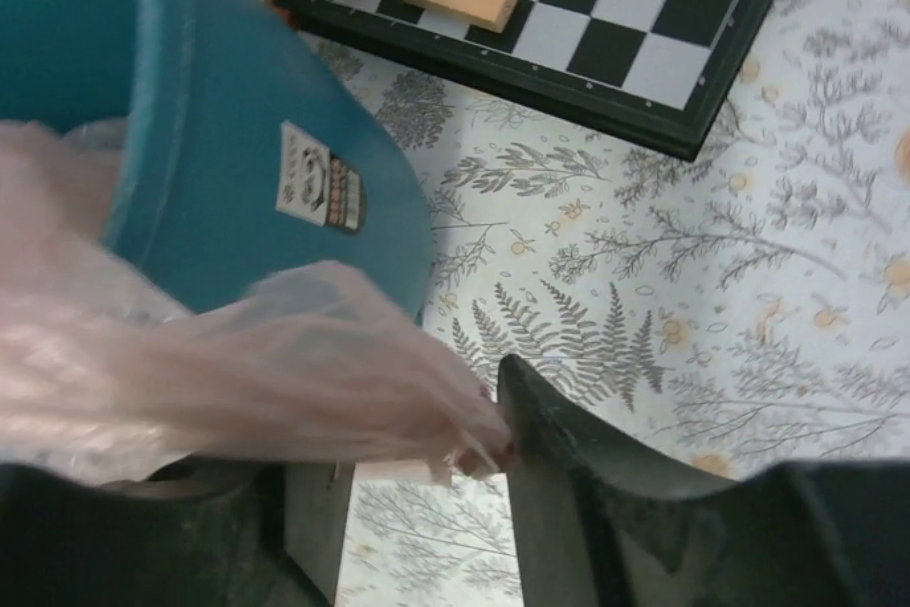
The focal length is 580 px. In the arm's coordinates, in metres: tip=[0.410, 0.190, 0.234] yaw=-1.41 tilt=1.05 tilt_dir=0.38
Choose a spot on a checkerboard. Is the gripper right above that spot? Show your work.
Checkerboard: pixel (619, 49)
Spot straight below the gripper: (560, 371)
Gap right in the picture: about 0.047 m
Gap up in the picture: about 0.184 m
Picture right, in the arm's axes = (cos(yaw), sin(yaw)) = (cos(-1.41), sin(-1.41)) = (0.160, -0.987)
Picture up, in the arm's axes = (-sin(yaw), cos(yaw)) = (0.987, 0.160)
Move = gap right * picture right + gap up * picture up = 0.047 * (0.160, -0.987) + 0.184 * (0.987, 0.160) = (0.189, -0.017) m
Target = tip + move = (0.410, 0.190) + (0.189, -0.017) = (0.599, 0.173) m
Distance to move = sqrt(0.189^2 + (-0.017)^2) = 0.190 m
Lined up (within 0.02 m)? 0.190 >= 0.02, so no
